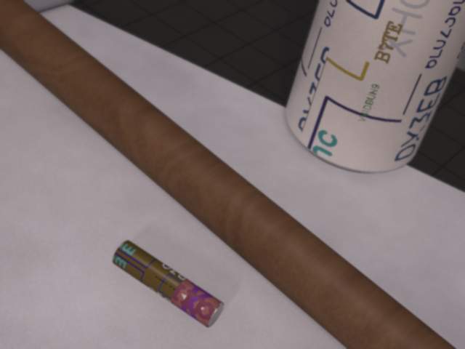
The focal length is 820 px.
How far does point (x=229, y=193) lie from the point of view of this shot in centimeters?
31.3
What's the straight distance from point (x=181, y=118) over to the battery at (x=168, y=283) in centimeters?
10.9
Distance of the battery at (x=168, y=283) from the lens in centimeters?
29.3
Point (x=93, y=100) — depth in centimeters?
34.4
